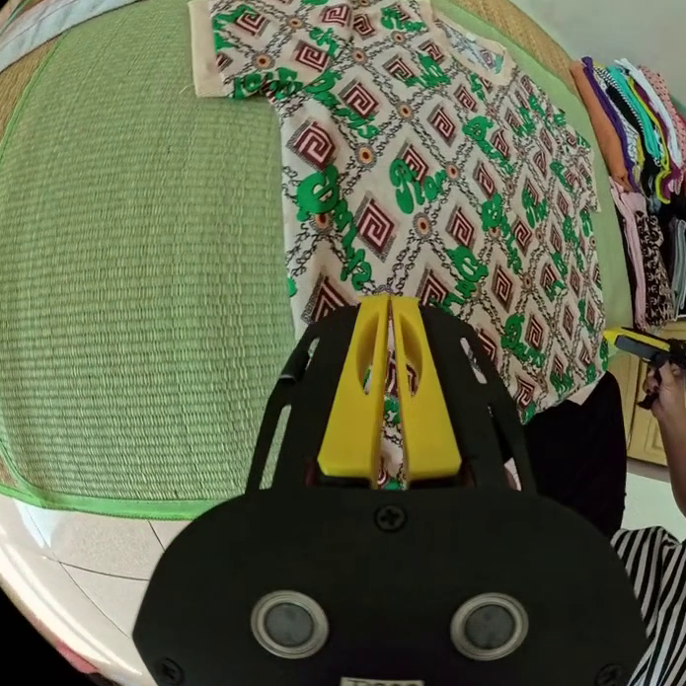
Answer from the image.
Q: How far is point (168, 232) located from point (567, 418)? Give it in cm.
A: 66.3 cm.
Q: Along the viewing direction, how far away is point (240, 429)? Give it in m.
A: 0.224 m.
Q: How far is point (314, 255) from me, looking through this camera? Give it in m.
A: 0.231 m.
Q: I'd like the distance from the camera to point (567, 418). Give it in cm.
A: 41.8 cm.
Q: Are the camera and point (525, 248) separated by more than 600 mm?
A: No.
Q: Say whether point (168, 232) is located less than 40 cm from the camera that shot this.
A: Yes.
